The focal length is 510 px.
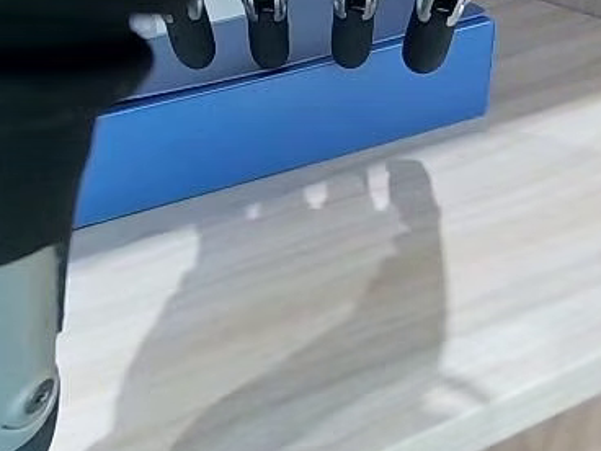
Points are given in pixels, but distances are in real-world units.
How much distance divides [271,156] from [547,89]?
144mm

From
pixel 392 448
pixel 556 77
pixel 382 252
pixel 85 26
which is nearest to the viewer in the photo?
pixel 85 26

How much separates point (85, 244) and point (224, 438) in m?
0.102

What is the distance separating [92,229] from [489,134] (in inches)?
6.86

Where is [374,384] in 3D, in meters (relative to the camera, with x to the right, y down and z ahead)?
(0.019, 0.042, 0.142)

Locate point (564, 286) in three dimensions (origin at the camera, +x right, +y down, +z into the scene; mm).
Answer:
(77, 17, 162)

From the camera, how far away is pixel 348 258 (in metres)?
0.183

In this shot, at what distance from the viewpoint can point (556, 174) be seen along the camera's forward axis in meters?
0.209

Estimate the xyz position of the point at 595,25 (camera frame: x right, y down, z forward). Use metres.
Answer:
(0.173, -0.119, 0.312)

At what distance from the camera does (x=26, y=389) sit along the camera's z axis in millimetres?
77

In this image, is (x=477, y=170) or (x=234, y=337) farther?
(x=477, y=170)

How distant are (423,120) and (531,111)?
0.167ft

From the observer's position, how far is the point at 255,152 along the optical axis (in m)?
0.212

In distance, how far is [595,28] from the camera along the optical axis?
310 millimetres

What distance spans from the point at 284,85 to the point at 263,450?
0.132 metres

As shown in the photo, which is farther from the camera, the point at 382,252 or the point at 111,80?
the point at 382,252

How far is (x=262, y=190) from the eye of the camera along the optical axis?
0.213 metres

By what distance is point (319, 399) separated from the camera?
14.0 cm

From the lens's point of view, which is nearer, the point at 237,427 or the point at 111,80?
the point at 111,80

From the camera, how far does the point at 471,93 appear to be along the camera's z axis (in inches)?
9.33

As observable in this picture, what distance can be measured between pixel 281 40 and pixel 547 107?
0.140 metres

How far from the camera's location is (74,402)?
144 mm

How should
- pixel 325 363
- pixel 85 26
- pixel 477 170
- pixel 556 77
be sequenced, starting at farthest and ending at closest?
pixel 556 77, pixel 477 170, pixel 325 363, pixel 85 26
